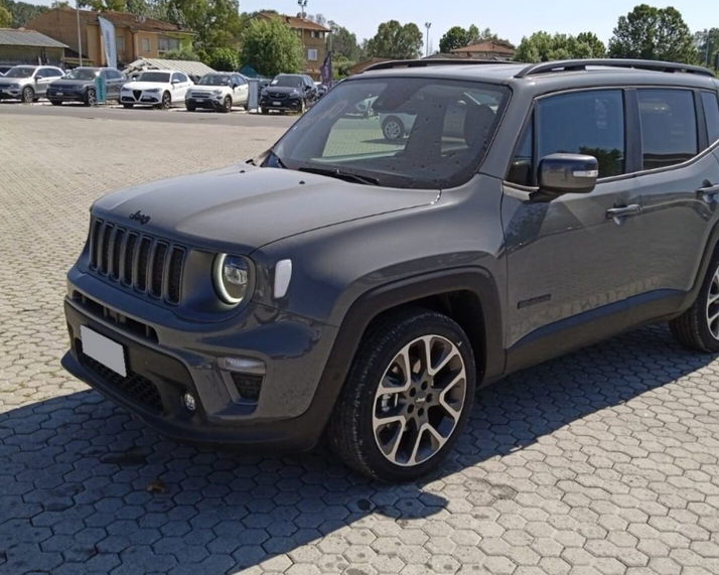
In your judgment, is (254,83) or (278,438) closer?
(278,438)

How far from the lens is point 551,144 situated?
410cm

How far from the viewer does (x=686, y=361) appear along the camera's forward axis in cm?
542

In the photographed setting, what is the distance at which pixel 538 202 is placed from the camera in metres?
3.95

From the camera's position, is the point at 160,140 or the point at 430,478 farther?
the point at 160,140

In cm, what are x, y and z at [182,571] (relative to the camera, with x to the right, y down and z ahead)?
(-65, 105, 307)

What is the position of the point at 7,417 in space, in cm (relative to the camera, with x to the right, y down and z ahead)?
(-187, 69, 440)

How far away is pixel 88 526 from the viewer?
3.38 m

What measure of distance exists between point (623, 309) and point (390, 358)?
1.81 meters

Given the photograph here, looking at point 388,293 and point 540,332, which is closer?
point 388,293

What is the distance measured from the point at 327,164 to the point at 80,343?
1558mm

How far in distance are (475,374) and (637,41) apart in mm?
81124

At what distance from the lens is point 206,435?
3254mm

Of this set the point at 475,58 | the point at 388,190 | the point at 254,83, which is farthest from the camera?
the point at 254,83

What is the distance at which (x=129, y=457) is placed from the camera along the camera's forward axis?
398cm

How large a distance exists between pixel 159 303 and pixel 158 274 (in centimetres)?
14

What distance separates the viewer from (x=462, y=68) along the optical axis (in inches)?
180

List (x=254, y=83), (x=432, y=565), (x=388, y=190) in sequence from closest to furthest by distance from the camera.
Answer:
1. (x=432, y=565)
2. (x=388, y=190)
3. (x=254, y=83)

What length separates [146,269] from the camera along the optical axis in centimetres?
357

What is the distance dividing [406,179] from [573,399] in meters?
1.79

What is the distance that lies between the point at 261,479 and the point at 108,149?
16.2m

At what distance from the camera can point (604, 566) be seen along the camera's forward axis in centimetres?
311

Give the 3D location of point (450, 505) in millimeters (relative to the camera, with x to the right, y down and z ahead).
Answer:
(403, 955, 3562)
